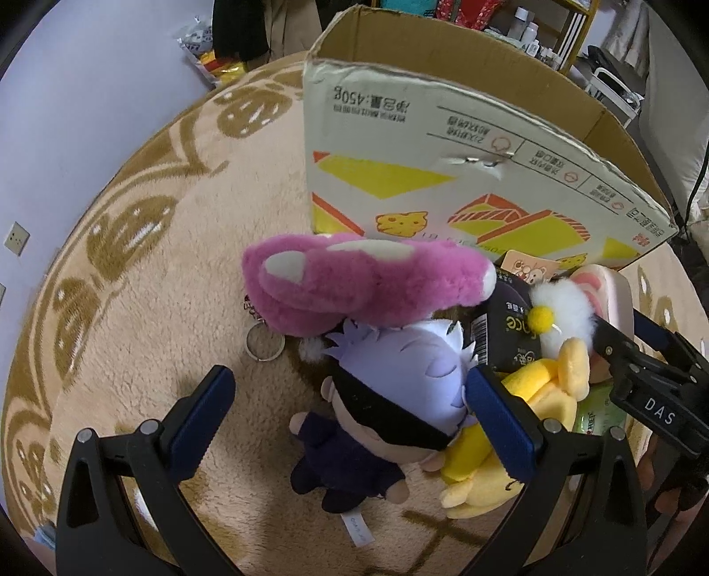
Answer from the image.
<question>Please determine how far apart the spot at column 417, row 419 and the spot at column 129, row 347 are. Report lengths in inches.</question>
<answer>Approximately 7.0 inches.</answer>
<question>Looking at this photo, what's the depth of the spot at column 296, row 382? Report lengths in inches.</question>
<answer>Estimated at 5.6 inches.</answer>
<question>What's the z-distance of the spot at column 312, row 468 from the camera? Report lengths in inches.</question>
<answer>It's roughly 4.3 inches from the lens.</answer>
